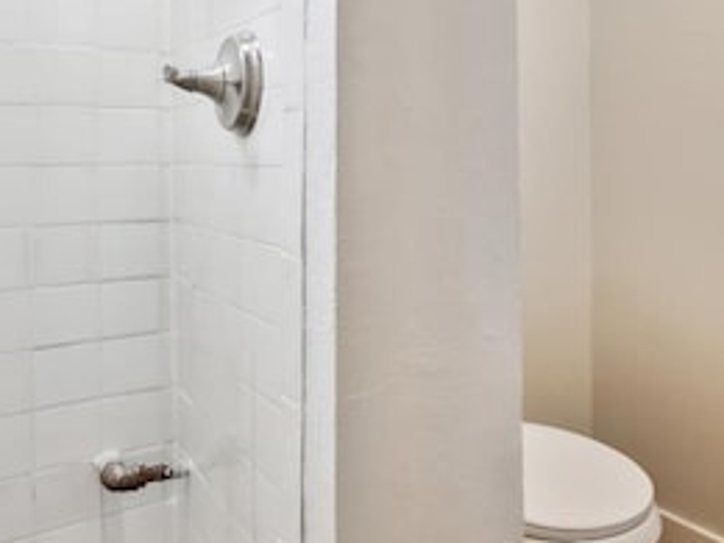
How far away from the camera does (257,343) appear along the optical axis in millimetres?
1025

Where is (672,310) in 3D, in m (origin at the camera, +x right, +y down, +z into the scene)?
(0.81, 0.10, 1.79)

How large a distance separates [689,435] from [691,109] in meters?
0.83

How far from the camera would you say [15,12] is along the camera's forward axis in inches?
49.6

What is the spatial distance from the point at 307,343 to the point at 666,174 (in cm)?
140

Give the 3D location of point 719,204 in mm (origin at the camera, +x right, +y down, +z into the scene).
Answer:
(875, -160, 1625)

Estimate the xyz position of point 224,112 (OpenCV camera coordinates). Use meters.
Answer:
(-0.19, -0.23, 1.03)

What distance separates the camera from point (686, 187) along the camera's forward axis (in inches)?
67.0

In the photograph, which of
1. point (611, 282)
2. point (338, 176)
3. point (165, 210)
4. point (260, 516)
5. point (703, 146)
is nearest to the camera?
point (338, 176)

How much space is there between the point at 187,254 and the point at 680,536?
1421mm

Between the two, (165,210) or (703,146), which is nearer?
(165,210)

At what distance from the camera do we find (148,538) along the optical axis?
1.47m

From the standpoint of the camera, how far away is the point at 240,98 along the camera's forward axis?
96cm

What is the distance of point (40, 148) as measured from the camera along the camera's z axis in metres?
1.32

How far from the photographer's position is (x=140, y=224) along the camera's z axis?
1386mm

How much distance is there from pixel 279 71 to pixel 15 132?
25.4 inches

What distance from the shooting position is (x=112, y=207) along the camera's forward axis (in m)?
1.37

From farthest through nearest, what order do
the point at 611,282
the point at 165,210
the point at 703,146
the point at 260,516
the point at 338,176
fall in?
the point at 611,282, the point at 703,146, the point at 165,210, the point at 260,516, the point at 338,176

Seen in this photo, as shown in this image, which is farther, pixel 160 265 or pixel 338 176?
pixel 160 265

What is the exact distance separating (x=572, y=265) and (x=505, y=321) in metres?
1.41

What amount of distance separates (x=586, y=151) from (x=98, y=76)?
128cm

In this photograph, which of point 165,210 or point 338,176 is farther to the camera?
point 165,210

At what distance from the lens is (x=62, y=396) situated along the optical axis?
4.56ft
